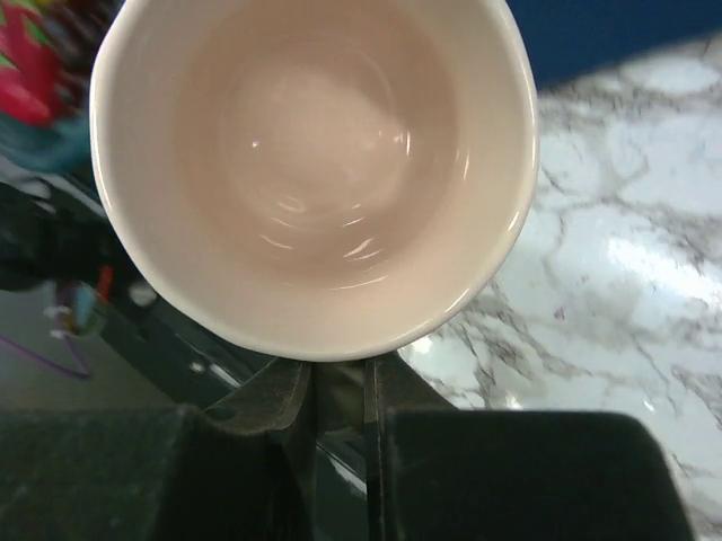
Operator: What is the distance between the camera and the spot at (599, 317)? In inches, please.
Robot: Close to 13 inches.
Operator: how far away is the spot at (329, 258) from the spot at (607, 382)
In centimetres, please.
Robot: roughly 28 centimetres
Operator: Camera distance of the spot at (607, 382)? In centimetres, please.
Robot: Roughly 32 centimetres from the viewpoint.
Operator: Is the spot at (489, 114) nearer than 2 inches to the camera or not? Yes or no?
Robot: no
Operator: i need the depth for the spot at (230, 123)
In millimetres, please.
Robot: 124 millimetres.
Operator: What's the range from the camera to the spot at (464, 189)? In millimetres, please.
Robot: Around 114 millimetres.
